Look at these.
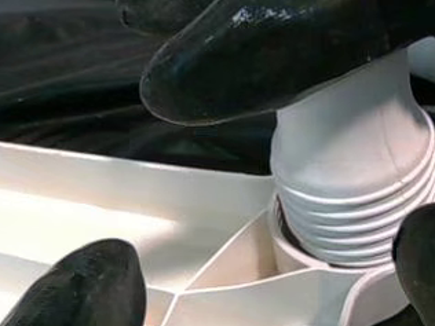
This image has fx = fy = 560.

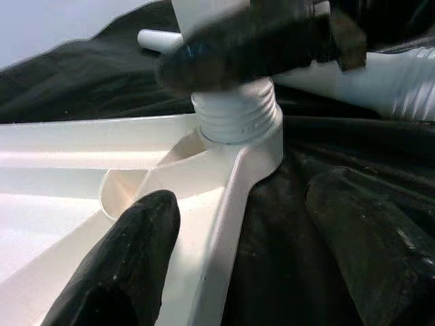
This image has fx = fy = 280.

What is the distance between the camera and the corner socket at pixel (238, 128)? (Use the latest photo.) around 6.3 in
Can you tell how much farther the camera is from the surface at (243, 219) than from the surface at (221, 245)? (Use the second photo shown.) around 1.4 in
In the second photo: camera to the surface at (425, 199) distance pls around 6.0 in
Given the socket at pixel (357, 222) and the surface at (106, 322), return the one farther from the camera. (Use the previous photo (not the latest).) the socket at pixel (357, 222)
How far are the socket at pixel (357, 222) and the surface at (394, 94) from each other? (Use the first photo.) around 1.4 in
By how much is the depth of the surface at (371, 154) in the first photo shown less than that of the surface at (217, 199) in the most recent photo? 1.4 in
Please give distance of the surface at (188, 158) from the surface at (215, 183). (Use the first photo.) around 1.9 in
